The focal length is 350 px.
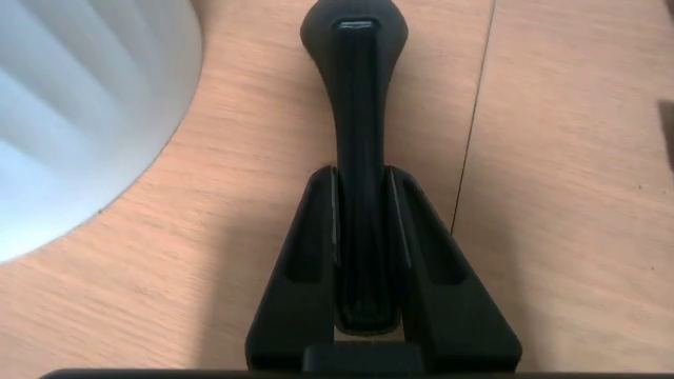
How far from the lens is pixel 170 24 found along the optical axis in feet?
0.515

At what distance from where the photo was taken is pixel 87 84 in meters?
0.133

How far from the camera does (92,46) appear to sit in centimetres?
13.0

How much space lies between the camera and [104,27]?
0.428 ft

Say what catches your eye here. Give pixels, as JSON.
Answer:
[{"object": "black handle", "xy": [356, 63]}]
